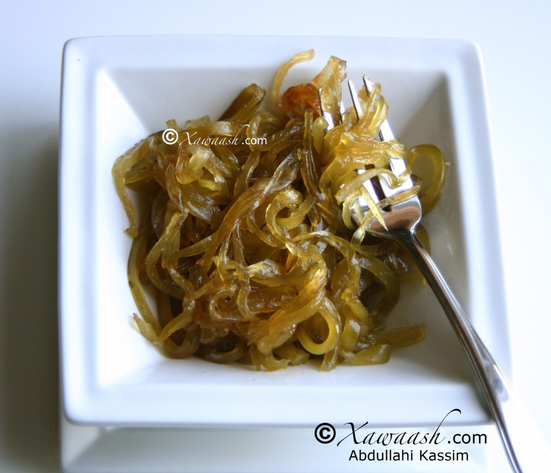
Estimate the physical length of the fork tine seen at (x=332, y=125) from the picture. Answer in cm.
4.5 cm
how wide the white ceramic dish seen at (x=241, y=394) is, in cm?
13.9 cm
